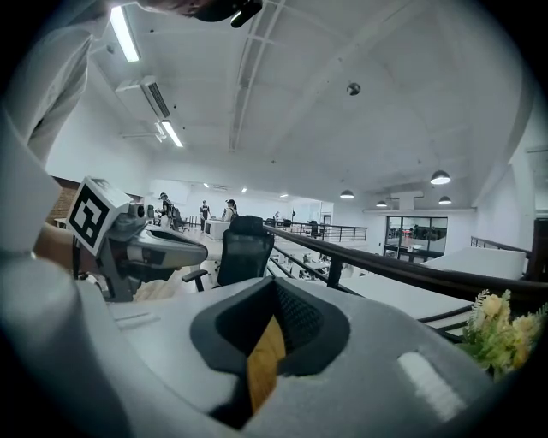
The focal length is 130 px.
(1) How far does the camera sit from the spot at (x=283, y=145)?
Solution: 3.63 m
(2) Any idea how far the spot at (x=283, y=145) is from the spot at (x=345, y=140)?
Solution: 1.77 m
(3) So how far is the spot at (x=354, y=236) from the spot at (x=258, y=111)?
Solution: 6.21 m
